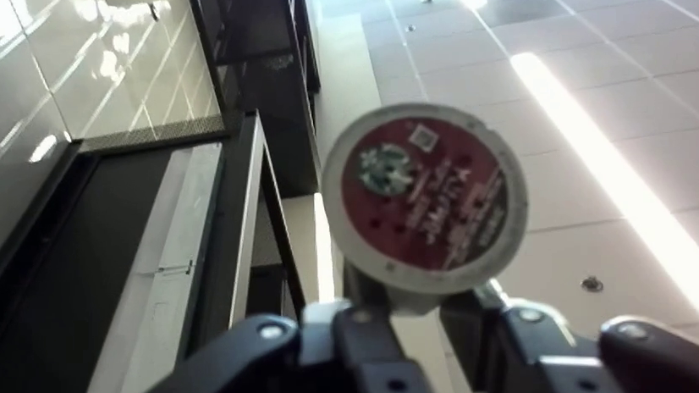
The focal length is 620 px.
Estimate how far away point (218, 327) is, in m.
0.629
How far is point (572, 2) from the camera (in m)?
3.589
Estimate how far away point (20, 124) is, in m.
0.892
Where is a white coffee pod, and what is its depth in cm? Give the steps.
Location: (430, 199)
Opposite edges: (380, 108), (469, 289)
Size in the image = √((469 − 380)² + (289 − 108)²) = 202 px
Physical size ≈ 4.5 cm
Depth = focal length × physical size / size in the image = 620 × 4.5 / 202 = 13.8 cm
